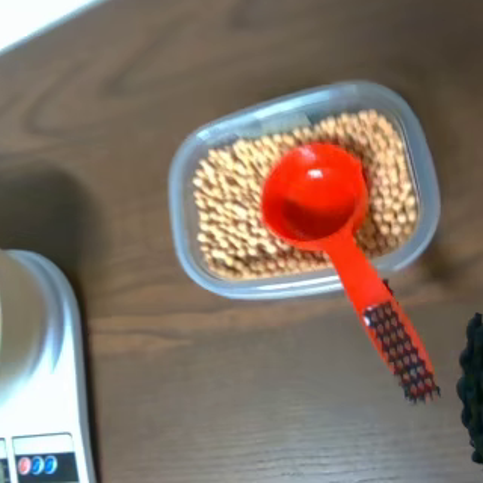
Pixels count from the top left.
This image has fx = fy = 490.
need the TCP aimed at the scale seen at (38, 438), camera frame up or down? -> down
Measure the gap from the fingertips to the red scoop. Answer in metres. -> 0.231
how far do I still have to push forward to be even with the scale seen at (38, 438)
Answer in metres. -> 0.214
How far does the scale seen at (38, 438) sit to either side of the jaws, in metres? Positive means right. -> -0.138
